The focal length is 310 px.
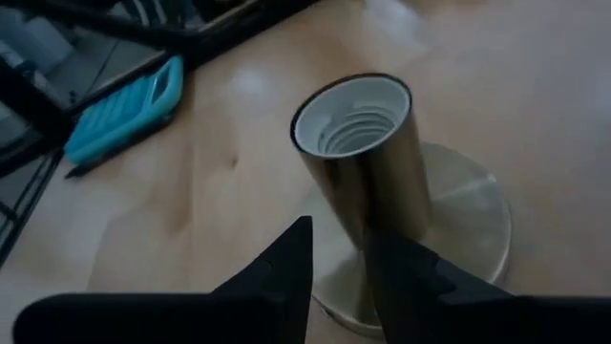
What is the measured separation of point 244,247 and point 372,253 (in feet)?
0.356

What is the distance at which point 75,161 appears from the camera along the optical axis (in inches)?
13.31

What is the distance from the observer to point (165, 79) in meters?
0.373

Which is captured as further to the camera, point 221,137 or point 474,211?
point 221,137

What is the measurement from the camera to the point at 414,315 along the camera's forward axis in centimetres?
6.7

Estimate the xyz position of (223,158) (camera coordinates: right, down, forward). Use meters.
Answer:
(-0.067, -0.013, 0.255)

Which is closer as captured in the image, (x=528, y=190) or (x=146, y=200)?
(x=528, y=190)

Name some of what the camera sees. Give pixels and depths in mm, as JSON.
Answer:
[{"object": "socket barrel", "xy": [368, 158], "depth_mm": 93}]

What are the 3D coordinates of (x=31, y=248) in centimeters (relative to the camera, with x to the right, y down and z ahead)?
(-25.0, 6.8, 28.2)

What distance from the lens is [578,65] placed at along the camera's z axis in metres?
0.176

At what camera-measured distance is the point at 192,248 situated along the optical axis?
0.659ft

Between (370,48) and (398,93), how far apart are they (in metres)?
0.194

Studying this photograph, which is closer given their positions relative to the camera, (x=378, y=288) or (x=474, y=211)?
(x=378, y=288)

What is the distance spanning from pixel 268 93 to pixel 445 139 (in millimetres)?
174

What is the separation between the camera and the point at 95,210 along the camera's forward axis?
0.280 m

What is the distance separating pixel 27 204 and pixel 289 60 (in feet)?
1.096

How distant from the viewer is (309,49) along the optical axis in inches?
12.70

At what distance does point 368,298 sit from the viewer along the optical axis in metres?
0.130
